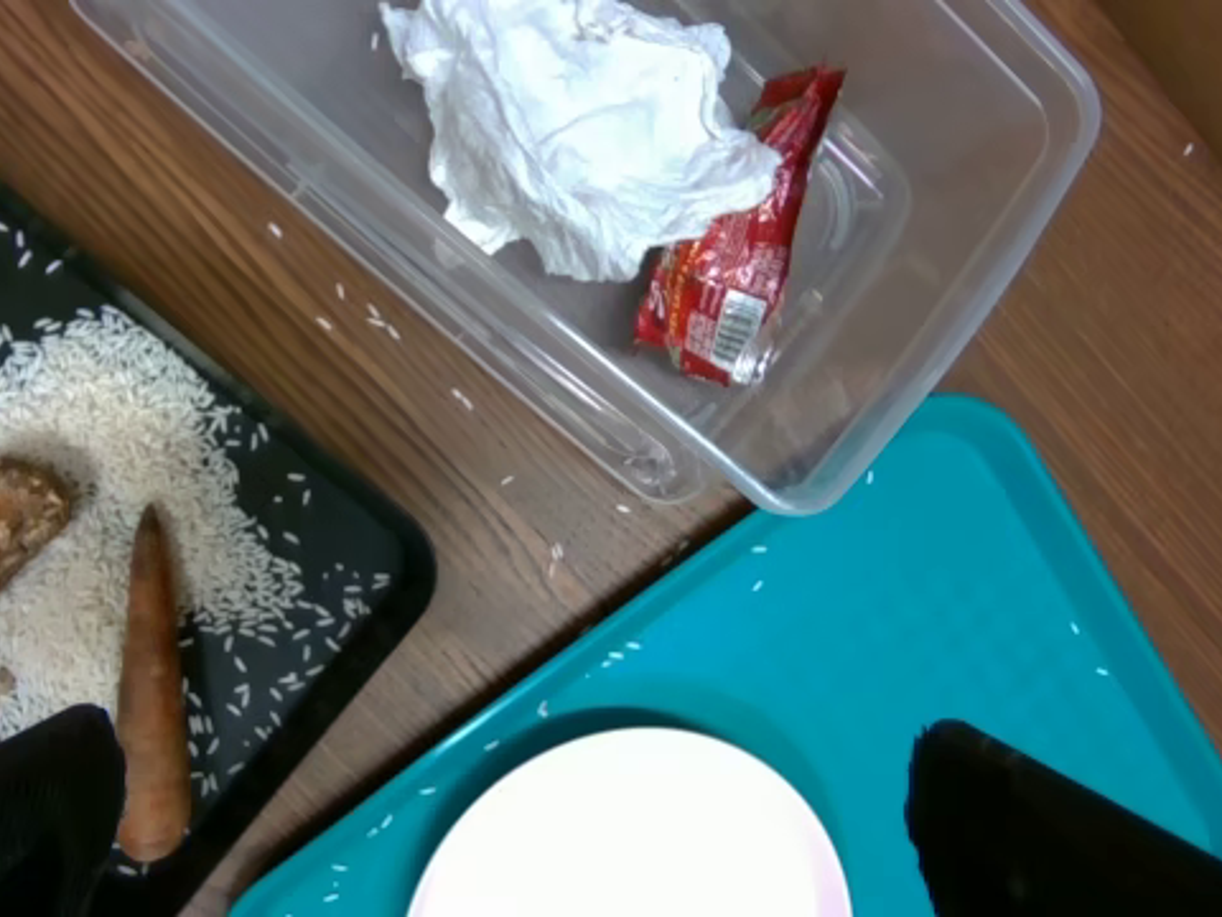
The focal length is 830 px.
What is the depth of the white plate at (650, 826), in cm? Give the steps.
Real size ≈ 15.1 cm
Edge pixels: (459, 822), (818, 822)
Apparent size = 818 - 459 = 359 px
Distance = focal length · real size / apparent size = 830 · 15.1 / 359 = 34.9 cm
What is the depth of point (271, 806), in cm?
32.0
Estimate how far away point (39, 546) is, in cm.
29.2
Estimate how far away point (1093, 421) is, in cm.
39.4
